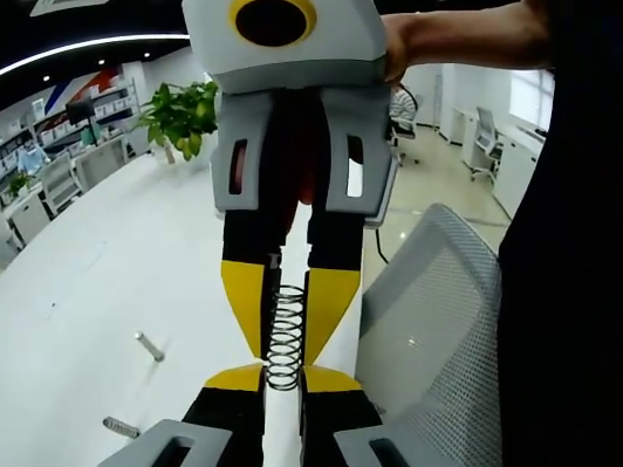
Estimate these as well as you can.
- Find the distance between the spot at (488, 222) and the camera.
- Maybe 1.899 meters.
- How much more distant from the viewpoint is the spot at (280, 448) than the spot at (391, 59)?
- 0.053 meters behind.
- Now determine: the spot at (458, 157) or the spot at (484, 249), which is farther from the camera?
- It's the spot at (458, 157).
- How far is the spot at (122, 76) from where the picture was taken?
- I'd estimate 3.918 meters.
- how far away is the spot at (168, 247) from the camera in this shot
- 0.433 meters or so.
